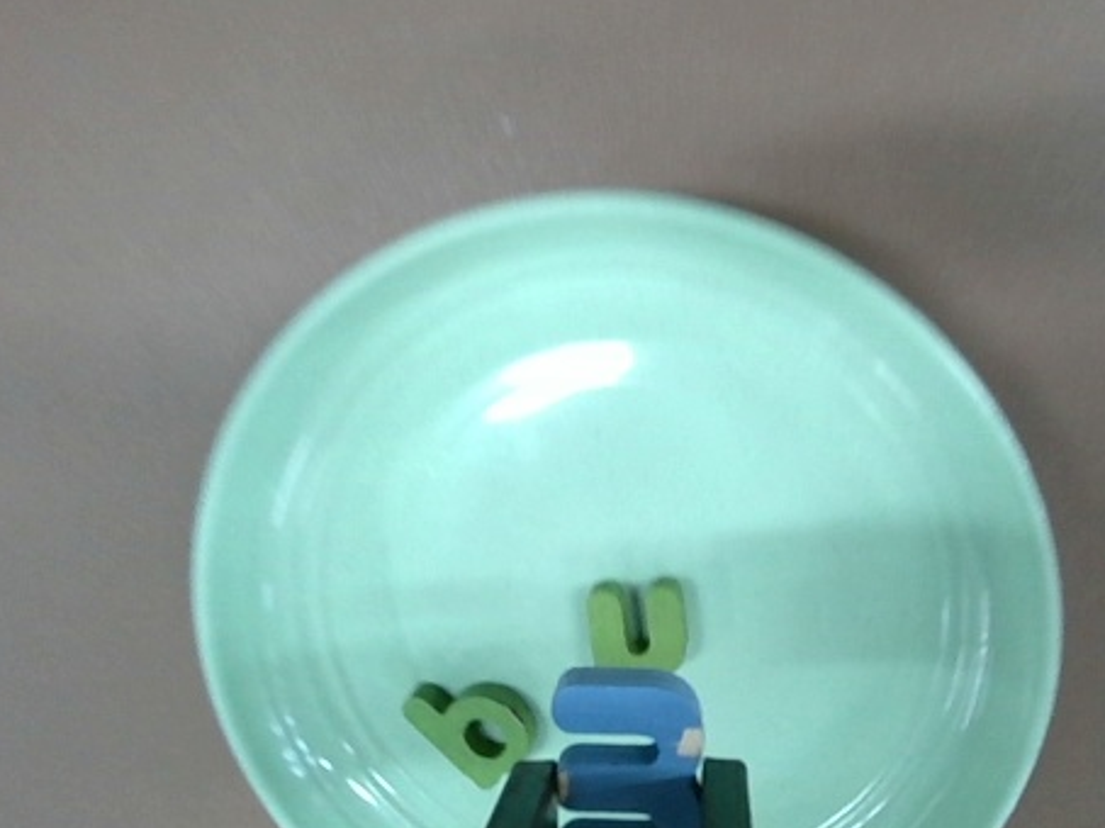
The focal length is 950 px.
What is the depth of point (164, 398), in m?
0.24
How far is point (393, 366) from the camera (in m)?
0.22
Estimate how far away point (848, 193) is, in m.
0.21
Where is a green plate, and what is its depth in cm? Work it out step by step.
Pixel: (561, 395)
Opposite edges: (196, 542), (1052, 558)
Apparent span = √((1052 − 196)² + (558 − 542)²) = 856 px
Actual span ≈ 19.3 cm
Distance = focal length × actual span ÷ apparent span = 950 × 19.3 ÷ 856 = 21.4 cm
